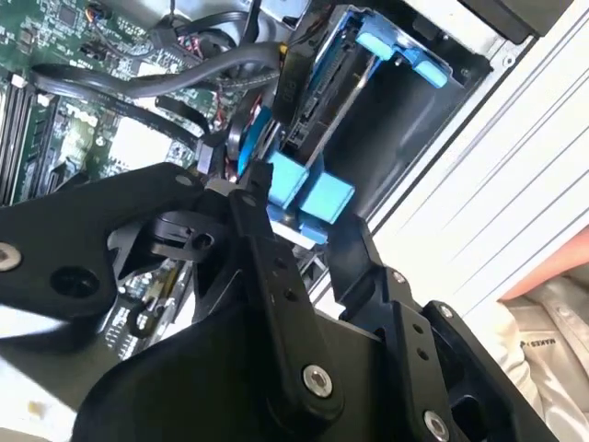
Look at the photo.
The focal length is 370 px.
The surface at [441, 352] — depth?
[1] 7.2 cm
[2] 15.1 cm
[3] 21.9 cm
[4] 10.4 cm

[4] 10.4 cm

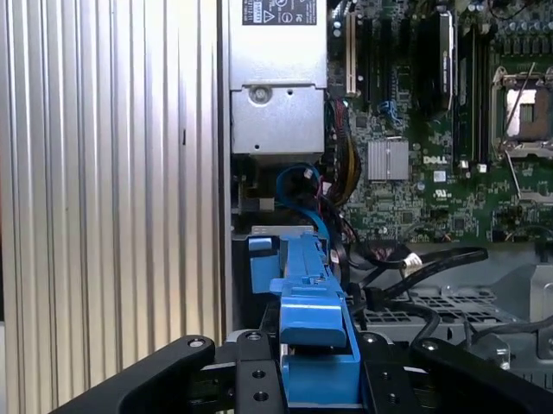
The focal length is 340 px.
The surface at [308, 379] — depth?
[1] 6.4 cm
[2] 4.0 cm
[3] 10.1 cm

[3] 10.1 cm

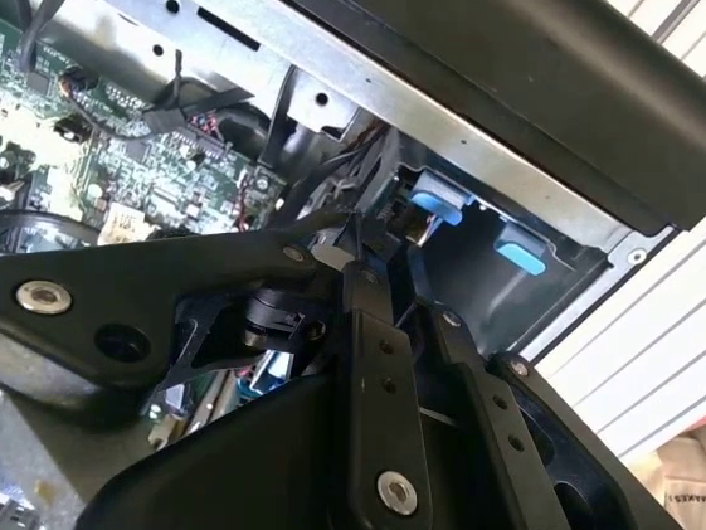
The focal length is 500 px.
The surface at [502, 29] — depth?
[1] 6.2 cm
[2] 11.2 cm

[2] 11.2 cm

